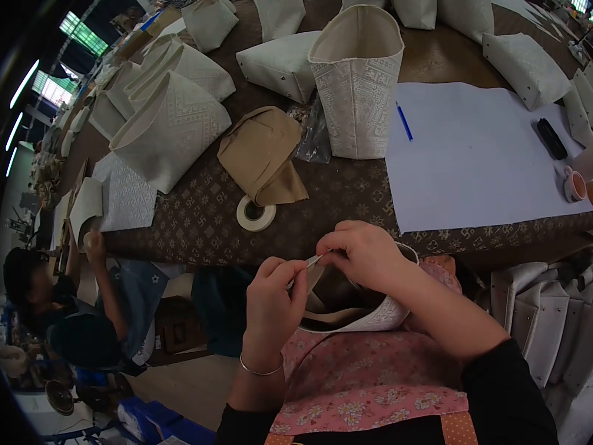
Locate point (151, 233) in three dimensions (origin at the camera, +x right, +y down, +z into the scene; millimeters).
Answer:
(-380, 26, 506)

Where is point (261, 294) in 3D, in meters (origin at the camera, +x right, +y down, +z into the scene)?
(-0.042, 0.083, 0.253)

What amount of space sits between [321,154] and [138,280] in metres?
0.852

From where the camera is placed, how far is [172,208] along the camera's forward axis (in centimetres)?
50.0

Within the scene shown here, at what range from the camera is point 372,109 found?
0.273 meters

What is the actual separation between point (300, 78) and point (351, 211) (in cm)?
27.3

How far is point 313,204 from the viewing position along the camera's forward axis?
398 millimetres

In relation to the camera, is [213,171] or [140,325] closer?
[213,171]

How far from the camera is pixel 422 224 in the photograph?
0.330m

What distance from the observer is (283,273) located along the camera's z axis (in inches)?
10.61

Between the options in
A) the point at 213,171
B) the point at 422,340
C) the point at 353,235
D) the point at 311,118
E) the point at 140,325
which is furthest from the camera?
the point at 140,325

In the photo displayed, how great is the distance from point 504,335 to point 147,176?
74.0 centimetres

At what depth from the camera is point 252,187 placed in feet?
1.288

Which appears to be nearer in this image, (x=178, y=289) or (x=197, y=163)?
(x=197, y=163)

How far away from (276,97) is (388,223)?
1.269 feet

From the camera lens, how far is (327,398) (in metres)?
0.230

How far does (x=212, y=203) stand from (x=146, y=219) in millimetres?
239

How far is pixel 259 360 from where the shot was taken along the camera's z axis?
9.71 inches

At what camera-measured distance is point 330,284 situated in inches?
15.36

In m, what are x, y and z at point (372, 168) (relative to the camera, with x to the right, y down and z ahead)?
(0.134, -0.098, 0.383)

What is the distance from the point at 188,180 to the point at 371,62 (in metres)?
0.462

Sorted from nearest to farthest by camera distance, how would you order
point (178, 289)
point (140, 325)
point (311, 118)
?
point (311, 118) → point (140, 325) → point (178, 289)

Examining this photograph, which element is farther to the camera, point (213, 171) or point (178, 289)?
point (178, 289)
